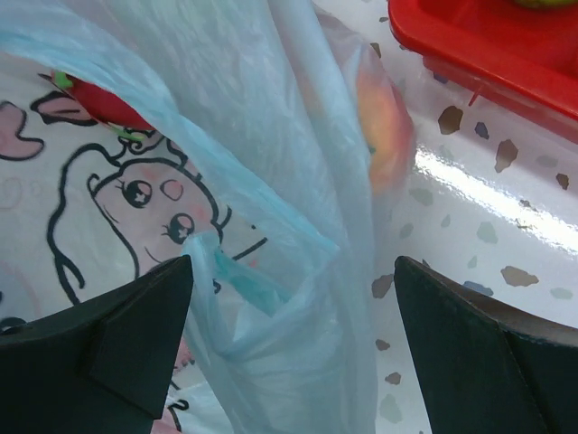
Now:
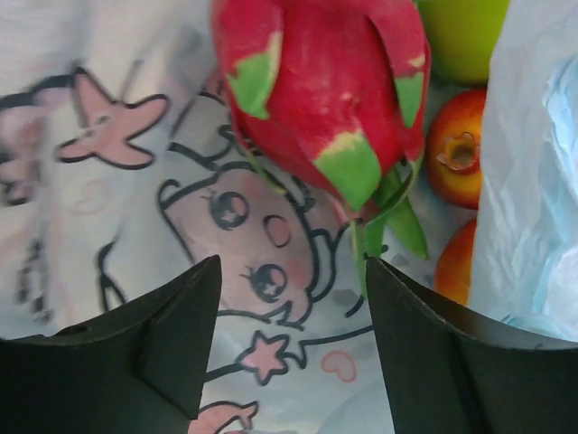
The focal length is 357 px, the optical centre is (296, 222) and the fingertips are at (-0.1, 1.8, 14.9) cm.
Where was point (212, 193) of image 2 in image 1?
[122, 183]
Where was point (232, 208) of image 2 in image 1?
[140, 191]
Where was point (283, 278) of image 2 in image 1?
[189, 220]
